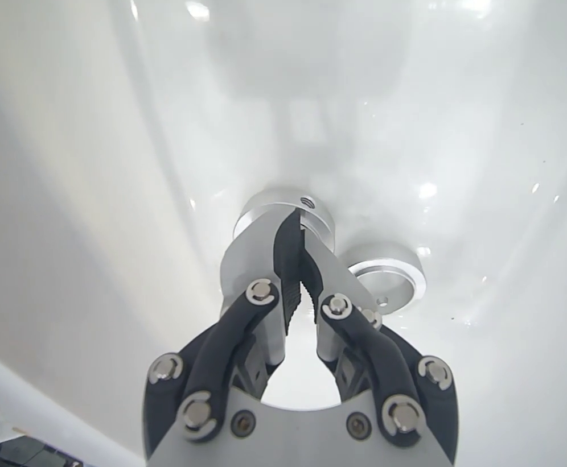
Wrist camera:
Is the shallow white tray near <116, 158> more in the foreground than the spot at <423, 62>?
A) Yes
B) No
B
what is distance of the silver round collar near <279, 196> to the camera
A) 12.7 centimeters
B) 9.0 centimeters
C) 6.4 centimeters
A
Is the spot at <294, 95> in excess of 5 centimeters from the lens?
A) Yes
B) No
A
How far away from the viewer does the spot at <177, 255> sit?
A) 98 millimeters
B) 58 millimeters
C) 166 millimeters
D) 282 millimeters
C
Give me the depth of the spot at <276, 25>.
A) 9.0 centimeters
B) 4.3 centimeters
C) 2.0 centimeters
A
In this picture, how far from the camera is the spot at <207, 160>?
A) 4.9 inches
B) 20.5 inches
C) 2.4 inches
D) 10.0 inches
A
